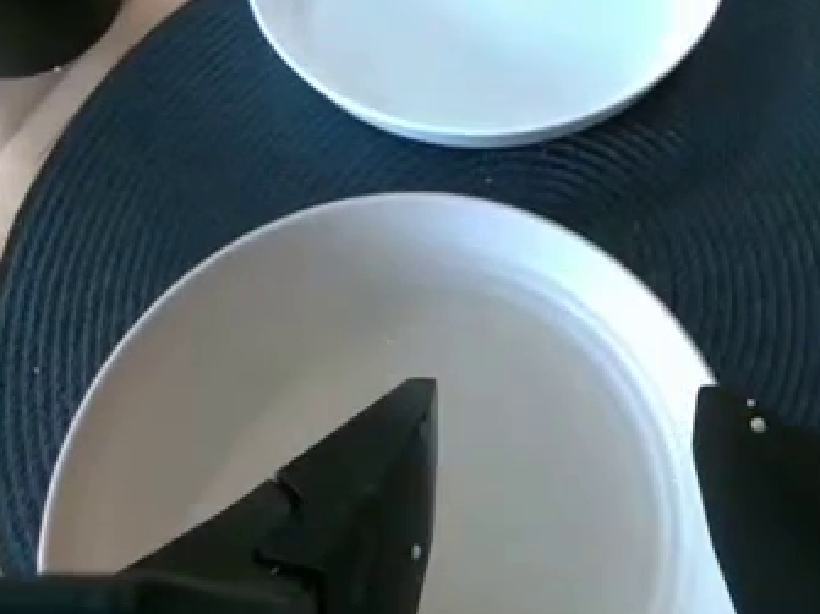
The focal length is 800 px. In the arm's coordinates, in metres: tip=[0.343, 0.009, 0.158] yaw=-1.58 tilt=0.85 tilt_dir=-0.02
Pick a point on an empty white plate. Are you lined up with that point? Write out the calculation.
Empty white plate: pixel (458, 329)
Where the gripper would land if lowered vertically: (540, 585)
Gap right in the image ≈ -0.027 m
Gap up in the image ≈ 0.081 m
Image right, in the arm's axes = (cos(yaw), sin(yaw)) = (cos(-1.58), sin(-1.58)) = (-0.009, -1.000)
Image up, in the arm's axes = (-sin(yaw), cos(yaw)) = (1.000, -0.009)
Move = gap right × image right + gap up × image up = -0.027 × (-0.009, -1.000) + 0.081 × (1.000, -0.009) = (0.081, 0.026) m
Goal = tip + move = (0.343, 0.009) + (0.081, 0.026) = (0.424, 0.035) m
Distance to move = √(0.081² + 0.026²) = 0.085 m
Lined up (within 0.02 m)? 0.085 ≥ 0.02, so no
